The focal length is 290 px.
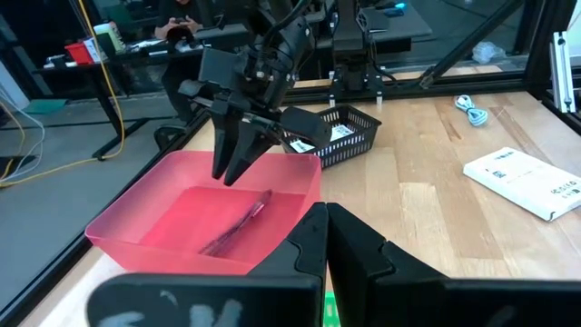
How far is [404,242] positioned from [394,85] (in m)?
0.448

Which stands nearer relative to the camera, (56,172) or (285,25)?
(285,25)

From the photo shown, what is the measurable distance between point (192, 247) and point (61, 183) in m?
2.501

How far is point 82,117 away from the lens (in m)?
3.417

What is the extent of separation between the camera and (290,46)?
33.6 centimetres

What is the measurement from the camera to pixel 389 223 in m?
0.370

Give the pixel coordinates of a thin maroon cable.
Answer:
[238,222]

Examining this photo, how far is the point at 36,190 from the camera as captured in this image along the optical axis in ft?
7.307

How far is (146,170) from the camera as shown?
54.4 centimetres

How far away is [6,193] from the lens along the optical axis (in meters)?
2.253

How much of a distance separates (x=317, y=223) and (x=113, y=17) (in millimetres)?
3957

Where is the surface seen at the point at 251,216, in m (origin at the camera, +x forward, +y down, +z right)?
(0.412, 0.070, -0.059)

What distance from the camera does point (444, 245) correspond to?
33.1 centimetres

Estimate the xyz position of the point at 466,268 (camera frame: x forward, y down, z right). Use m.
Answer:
(0.304, 0.106, 0.181)

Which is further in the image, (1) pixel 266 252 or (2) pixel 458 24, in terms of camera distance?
(2) pixel 458 24

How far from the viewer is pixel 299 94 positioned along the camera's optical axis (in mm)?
742

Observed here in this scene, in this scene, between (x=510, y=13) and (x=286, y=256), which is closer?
(x=286, y=256)

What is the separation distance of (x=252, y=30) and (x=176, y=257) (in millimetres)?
250
